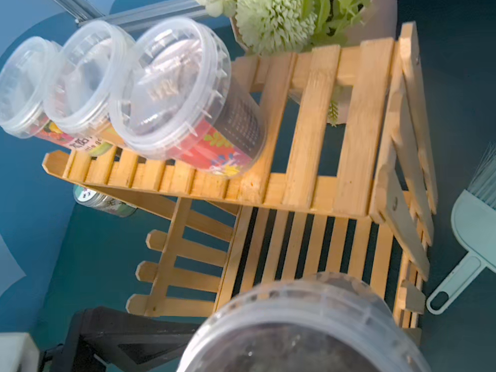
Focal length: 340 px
Width-wise, the container at (183, 112) comes in at 6cm.
